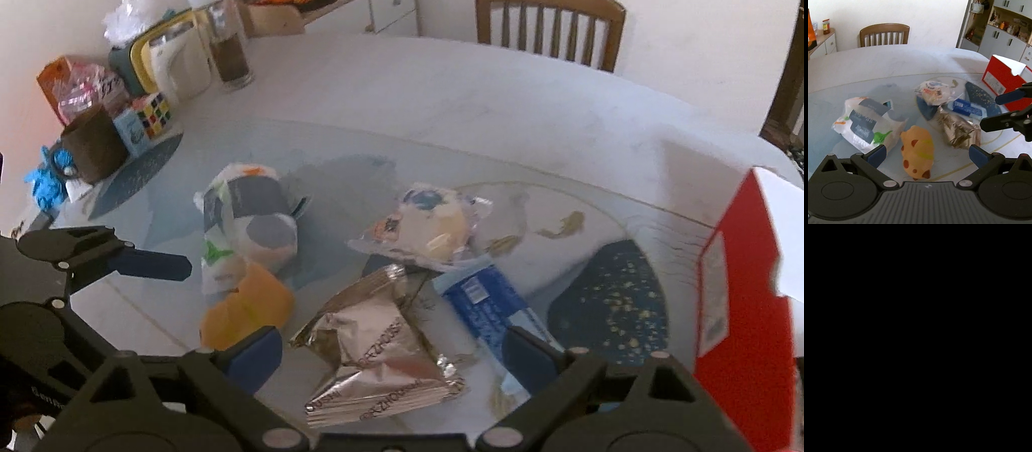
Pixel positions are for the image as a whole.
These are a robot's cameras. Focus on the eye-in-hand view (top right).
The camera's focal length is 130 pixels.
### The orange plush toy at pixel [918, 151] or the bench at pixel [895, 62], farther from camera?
Looks like the bench.

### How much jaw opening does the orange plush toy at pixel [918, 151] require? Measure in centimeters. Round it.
5 cm wide.

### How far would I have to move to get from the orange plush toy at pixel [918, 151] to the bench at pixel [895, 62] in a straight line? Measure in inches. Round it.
Around 14 in, point to point.

